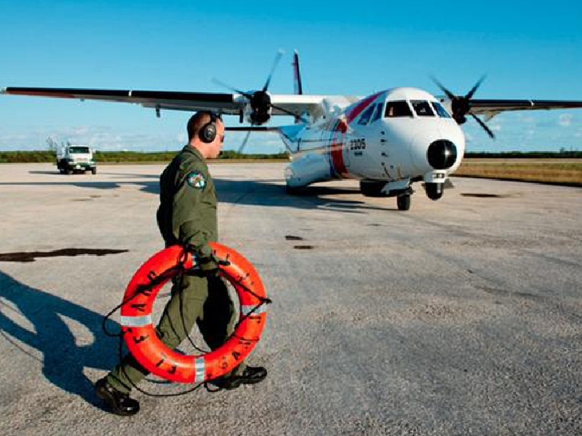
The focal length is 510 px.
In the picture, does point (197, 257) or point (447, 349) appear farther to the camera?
point (447, 349)

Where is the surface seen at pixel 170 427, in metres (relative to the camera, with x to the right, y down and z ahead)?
(-0.70, 1.22, 3.01)

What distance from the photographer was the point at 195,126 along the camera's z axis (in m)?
3.61

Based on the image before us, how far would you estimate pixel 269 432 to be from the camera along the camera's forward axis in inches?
115

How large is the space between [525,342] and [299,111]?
16995 mm

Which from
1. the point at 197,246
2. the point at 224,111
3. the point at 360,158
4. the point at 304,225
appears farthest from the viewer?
the point at 224,111

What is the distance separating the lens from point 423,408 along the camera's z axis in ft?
10.4

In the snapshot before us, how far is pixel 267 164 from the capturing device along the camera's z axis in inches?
2657

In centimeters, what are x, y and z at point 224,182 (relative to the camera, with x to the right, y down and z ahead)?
(-366, -196, 2827)

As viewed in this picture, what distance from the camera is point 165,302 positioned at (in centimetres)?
545

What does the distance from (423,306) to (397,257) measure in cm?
252

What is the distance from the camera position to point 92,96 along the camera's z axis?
19860 mm

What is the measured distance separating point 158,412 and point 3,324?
2472mm

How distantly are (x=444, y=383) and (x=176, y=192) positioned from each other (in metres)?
2.22

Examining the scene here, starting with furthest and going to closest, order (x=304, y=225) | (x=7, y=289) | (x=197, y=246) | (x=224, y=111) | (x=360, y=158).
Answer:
(x=224, y=111) → (x=360, y=158) → (x=304, y=225) → (x=7, y=289) → (x=197, y=246)

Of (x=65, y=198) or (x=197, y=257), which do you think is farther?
(x=65, y=198)

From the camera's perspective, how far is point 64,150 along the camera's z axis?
40317 mm

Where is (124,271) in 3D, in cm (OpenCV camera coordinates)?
(-221, 71, 687)

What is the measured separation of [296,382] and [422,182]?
971 centimetres

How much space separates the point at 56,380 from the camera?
364cm

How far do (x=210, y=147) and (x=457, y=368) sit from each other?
2.41 m

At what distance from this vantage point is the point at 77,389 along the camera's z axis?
3524 mm

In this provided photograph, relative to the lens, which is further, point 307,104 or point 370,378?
point 307,104
